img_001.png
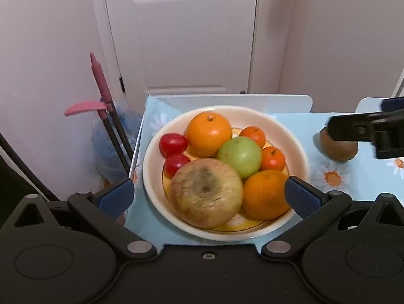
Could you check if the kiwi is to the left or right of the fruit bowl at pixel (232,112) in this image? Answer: right
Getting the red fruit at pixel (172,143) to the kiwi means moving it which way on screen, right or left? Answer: right
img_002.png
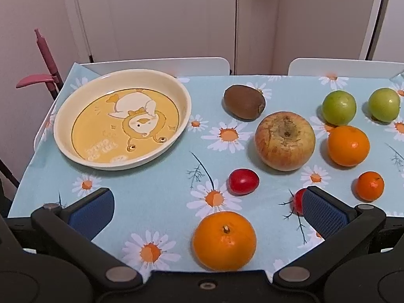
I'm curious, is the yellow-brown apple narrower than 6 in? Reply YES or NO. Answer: YES
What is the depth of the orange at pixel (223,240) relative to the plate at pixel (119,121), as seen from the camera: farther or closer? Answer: closer
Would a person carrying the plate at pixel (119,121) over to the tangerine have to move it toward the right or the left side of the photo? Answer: right
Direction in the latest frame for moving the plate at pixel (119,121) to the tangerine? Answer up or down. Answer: down
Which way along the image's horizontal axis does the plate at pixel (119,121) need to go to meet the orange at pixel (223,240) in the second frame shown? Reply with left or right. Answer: right
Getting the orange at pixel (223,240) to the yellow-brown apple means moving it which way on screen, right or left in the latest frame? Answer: right
